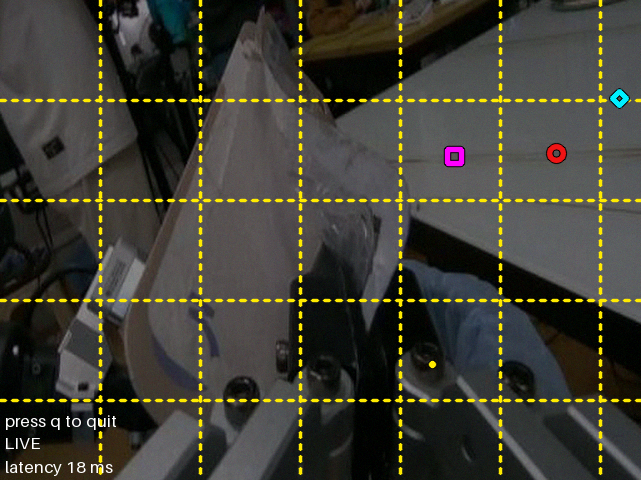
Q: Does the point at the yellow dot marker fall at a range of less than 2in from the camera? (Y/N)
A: N
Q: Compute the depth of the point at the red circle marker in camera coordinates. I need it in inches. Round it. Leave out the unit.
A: 16
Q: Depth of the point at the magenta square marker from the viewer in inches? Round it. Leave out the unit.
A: 19
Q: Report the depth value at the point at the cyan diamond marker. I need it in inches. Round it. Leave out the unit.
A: 18
